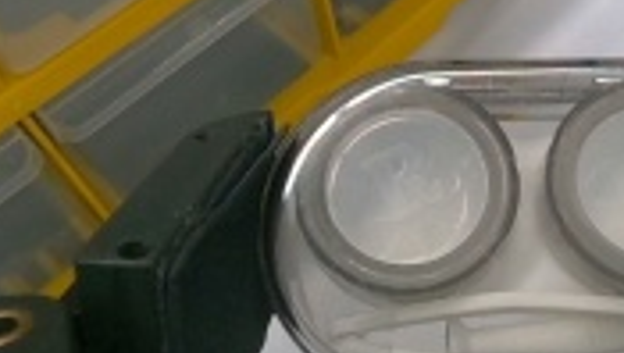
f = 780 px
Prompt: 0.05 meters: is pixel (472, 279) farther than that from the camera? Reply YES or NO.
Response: YES

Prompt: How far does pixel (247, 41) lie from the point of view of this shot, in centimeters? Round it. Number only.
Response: 32

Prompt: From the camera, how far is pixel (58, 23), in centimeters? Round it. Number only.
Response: 25

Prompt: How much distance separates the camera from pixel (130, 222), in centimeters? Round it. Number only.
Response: 8

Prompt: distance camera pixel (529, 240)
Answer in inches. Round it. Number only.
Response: 3

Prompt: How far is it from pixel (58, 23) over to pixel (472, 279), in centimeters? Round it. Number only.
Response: 20

